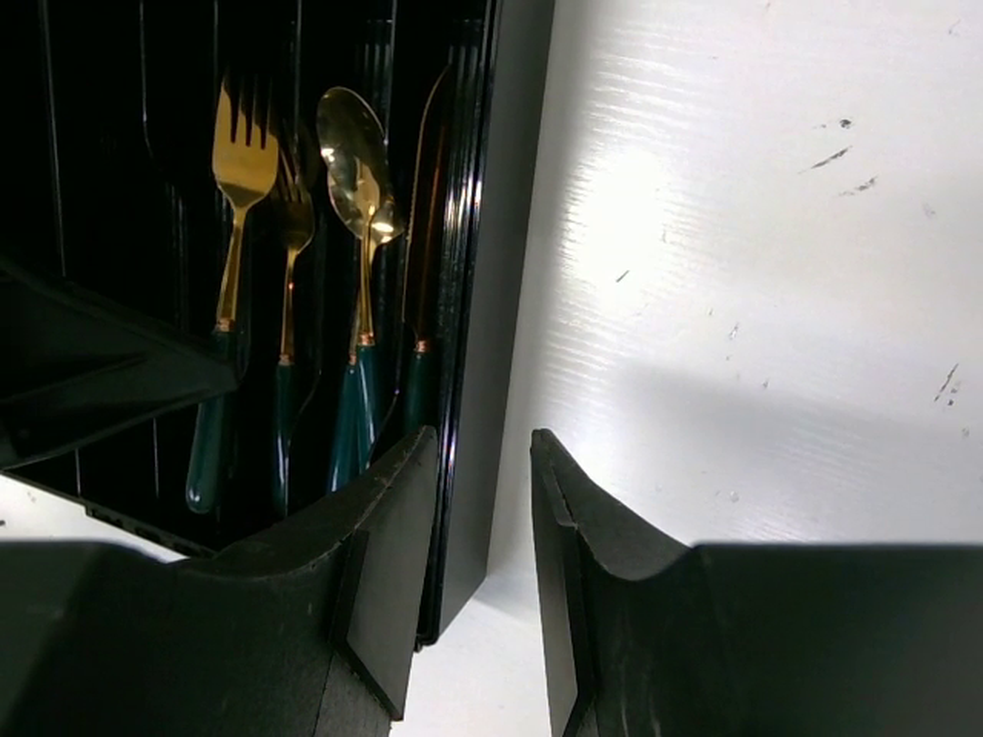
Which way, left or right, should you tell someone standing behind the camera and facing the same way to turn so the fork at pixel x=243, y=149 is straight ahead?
left

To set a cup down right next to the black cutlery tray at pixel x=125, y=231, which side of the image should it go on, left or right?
left

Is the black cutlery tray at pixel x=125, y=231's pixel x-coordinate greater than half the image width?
no

